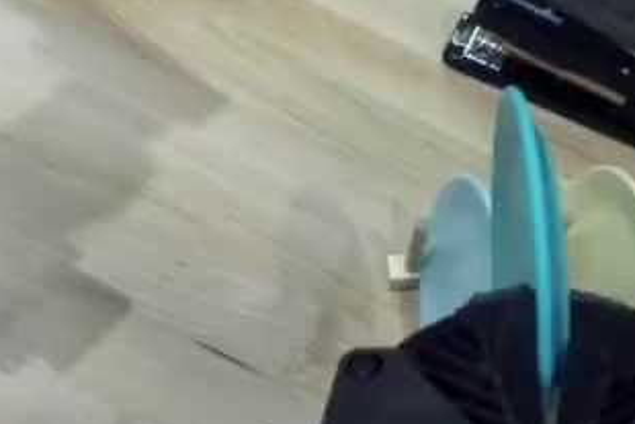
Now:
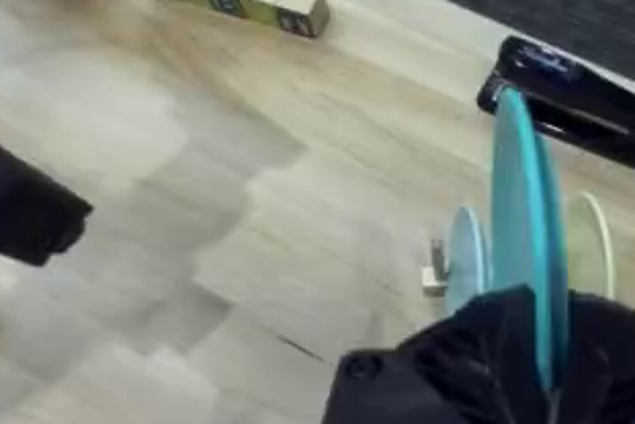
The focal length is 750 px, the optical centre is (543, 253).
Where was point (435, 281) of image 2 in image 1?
[406, 272]
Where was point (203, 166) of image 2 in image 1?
[87, 118]
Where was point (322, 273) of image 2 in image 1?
[255, 260]
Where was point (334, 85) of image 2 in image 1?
[262, 24]
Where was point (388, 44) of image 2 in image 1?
out of view
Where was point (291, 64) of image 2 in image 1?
out of view
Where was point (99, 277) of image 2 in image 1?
out of view
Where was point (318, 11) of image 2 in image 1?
out of view
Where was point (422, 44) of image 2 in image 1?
out of view
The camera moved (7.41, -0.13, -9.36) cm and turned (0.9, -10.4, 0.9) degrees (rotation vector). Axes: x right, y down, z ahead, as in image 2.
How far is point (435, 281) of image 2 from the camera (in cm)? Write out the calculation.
In image 1: (406, 272)
Lens distortion: small
Without the rotation = (406, 272) rotated by (-0.9, 10.4, -0.9) degrees = (544, 284)
Disparity in x = 544 - 435 = 109 px
Pixels from centre = 544 - 543 = 1 px
Depth = (focal length * move right - pixels from centre * move ahead) / disparity = (750 * 7.41 - 1 * (-9.36)) / 109 = (5557.5 - (-9.36)) / 109 = 5566.86 / 109 = 51.1 cm
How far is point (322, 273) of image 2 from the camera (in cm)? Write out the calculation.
In image 1: (255, 260)
Lens distortion: small
Without the rotation = (255, 260) rotated by (-0.9, 10.4, -0.9) degrees = (403, 274)
Disparity in x = 403 - 322 = 81 px
Pixels from centre = 403 - 543 = -140 px
Depth = (focal length * move right - pixels from centre * move ahead) / disparity = (750 * 7.41 - (-140) * (-9.36)) / 81 = (5557.5 - 1310.4) / 81 = 4247.1 / 81 = 52.4 cm
